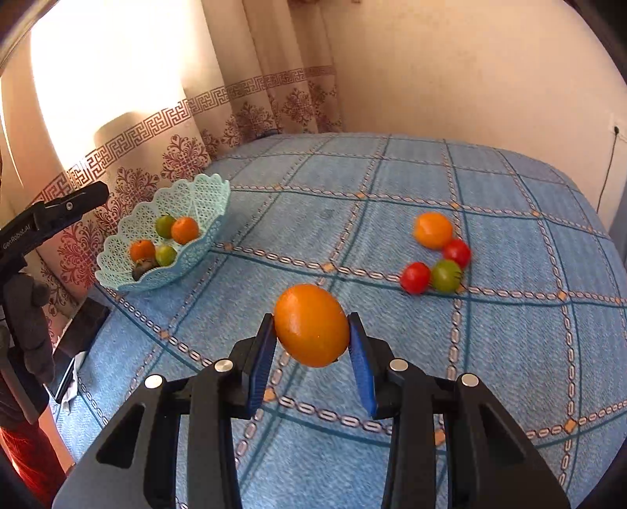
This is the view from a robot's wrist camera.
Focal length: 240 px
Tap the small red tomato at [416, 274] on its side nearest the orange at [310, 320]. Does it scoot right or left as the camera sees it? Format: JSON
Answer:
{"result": "right"}
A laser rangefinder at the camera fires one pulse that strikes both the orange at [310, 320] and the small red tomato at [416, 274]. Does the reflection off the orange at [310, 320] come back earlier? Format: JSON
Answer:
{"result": "yes"}
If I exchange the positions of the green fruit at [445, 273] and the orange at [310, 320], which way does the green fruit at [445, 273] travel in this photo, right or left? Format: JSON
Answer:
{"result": "left"}
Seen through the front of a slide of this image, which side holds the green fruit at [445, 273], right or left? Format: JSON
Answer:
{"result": "right"}
